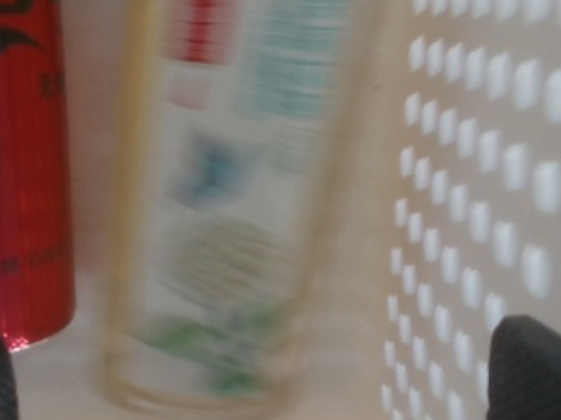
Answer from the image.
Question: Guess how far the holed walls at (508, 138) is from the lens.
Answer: 0.174 m.

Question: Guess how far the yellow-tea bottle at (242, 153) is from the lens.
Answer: 0.212 m.

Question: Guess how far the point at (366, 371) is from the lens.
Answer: 0.264 m.

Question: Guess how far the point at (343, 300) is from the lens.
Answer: 0.259 m.

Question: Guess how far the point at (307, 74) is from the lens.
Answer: 0.208 m.

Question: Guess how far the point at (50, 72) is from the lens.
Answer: 0.204 m.

